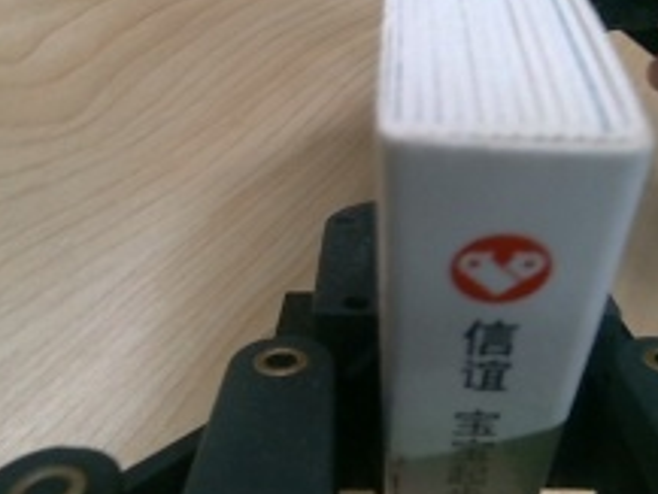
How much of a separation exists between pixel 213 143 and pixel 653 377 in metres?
0.161

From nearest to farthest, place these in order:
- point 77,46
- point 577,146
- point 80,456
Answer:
point 577,146, point 80,456, point 77,46

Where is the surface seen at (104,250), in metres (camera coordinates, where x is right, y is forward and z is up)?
(-0.056, 0.169, -0.001)

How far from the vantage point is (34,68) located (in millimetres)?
195

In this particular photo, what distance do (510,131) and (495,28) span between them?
16mm

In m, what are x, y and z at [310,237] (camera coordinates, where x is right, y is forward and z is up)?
(-0.005, 0.200, 0.003)

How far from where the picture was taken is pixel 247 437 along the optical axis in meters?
0.064

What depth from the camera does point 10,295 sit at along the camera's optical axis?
15.3 cm

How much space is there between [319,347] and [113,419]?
0.283 feet

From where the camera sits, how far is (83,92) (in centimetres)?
19.7

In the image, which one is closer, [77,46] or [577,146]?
[577,146]

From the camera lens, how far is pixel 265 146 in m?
0.215

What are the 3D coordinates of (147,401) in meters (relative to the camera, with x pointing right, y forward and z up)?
(-0.041, 0.152, -0.035)

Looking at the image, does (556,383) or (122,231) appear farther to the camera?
(122,231)

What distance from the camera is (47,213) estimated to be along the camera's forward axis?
16.9 centimetres

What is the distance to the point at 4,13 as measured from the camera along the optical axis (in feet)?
0.664

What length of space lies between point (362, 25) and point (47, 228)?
0.565ft

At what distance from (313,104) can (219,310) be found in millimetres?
97

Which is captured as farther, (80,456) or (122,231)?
(122,231)

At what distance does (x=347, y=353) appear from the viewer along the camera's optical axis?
84 mm

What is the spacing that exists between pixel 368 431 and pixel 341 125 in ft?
0.554

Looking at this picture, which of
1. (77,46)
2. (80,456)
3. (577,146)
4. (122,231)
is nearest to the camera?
(577,146)

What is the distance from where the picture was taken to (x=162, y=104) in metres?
0.207
